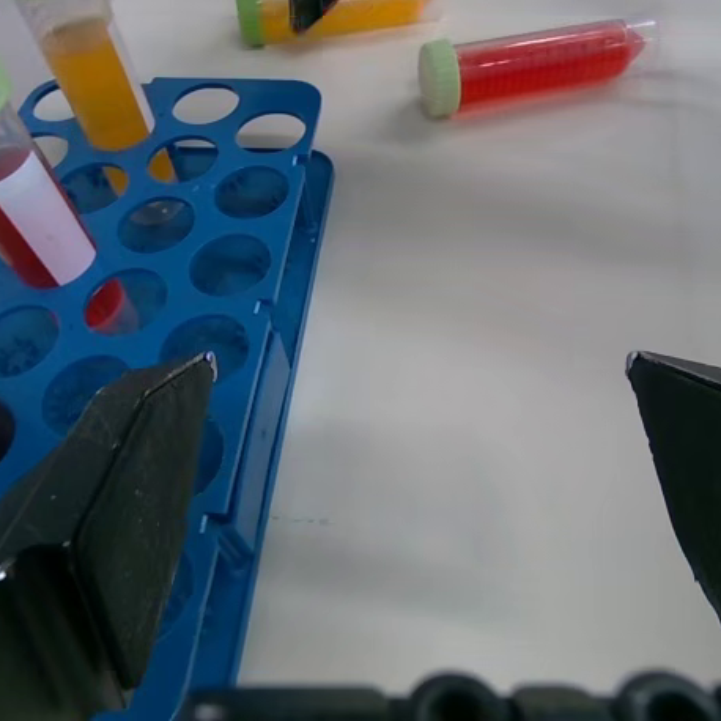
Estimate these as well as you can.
Measure the width of the white label at (29, 194) from the image. In cm, please. Just the number.
1.7
Quick one: depth of the red-liquid test tube at (510, 68), in cm? Just the number.
29.6
Can you estimate how wide the red-liquid test tube at (510, 68) actually is, in cm? Just the number.
2.9
Not the pixel distance, the real one: how far is the blue rack at (210, 252) from the white label at (29, 194), in cm? Just the number.
5.9
